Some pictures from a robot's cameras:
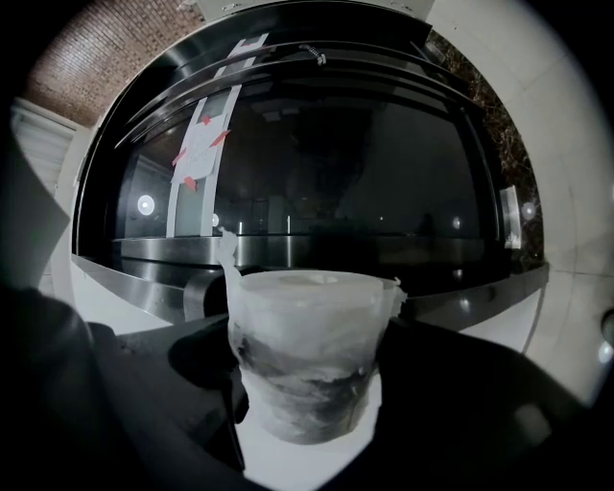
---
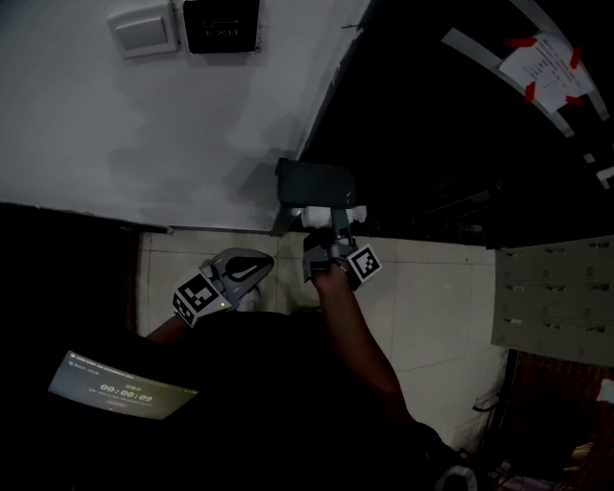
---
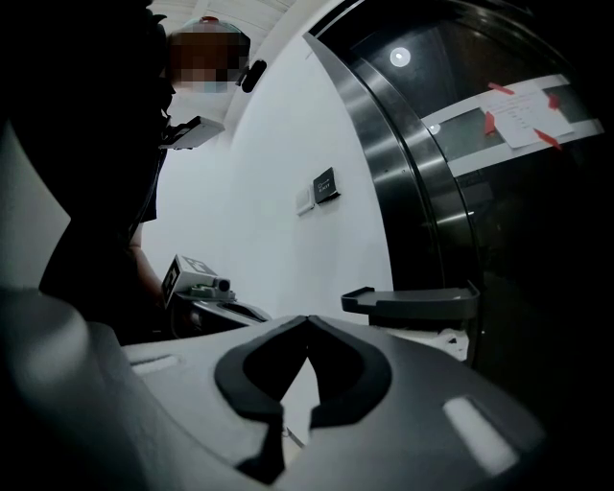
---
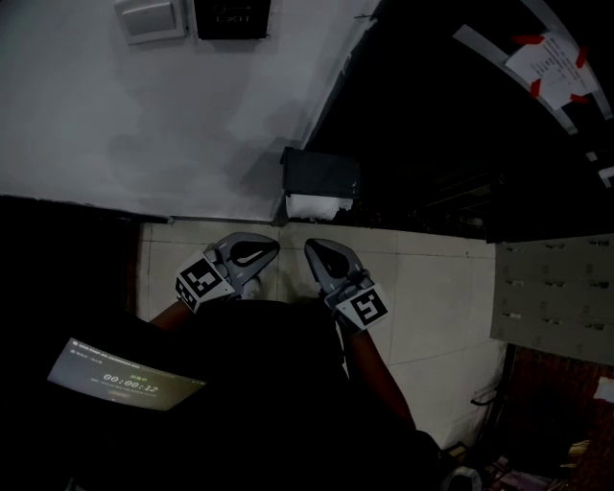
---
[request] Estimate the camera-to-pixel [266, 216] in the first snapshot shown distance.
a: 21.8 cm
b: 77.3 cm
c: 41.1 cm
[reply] c
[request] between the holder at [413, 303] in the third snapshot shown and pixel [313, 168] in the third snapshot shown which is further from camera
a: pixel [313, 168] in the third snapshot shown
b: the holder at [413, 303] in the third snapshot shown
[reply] a
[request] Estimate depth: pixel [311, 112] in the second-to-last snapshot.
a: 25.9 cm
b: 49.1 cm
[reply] b
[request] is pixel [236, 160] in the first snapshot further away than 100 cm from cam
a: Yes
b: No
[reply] b
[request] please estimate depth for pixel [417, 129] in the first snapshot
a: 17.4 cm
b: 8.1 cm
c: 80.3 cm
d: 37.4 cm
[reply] d
